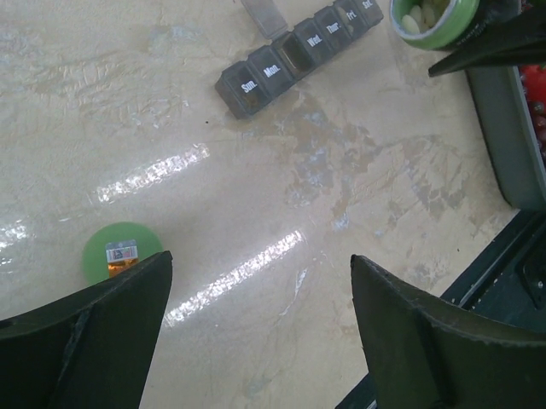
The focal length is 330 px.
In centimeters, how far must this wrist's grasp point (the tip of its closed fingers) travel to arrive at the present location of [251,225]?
12.8

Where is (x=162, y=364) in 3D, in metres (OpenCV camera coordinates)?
(-0.082, 0.112, 0.234)

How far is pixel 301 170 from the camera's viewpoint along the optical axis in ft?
0.990

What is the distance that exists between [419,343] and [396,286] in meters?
0.026

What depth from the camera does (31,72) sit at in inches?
8.37

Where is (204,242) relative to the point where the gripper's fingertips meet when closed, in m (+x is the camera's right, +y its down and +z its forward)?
(-0.049, 0.003, 0.107)

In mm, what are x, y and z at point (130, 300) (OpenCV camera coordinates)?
(-47, 30, 105)

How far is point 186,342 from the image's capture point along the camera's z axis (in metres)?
0.243

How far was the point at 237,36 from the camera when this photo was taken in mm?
284

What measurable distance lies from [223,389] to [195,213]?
0.137m

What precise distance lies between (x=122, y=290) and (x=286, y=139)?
0.729 feet

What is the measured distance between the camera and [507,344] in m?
0.051

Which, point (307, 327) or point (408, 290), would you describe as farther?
point (307, 327)

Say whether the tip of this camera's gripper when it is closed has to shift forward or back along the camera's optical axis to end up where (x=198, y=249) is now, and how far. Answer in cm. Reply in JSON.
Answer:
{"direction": "forward", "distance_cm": 10.5}

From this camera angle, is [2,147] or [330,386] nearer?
[2,147]

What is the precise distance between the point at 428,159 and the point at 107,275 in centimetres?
34.7

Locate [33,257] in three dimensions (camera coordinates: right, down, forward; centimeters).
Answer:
(-15.2, 3.2, 20.5)

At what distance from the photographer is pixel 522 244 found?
0.460 metres

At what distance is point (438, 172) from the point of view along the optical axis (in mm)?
391

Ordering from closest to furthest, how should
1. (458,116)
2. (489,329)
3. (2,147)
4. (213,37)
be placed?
(489,329) < (2,147) < (213,37) < (458,116)

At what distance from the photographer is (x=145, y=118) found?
243mm

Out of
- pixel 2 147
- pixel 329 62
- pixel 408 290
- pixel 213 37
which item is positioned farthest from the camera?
pixel 329 62

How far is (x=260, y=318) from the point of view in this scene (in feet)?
0.891

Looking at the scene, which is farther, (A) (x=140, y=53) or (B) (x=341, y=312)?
(B) (x=341, y=312)

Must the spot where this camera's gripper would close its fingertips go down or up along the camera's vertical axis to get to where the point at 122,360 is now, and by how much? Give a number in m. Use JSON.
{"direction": "down", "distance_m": 0.022}

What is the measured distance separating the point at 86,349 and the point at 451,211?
407 millimetres

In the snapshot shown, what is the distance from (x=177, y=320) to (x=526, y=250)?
475mm
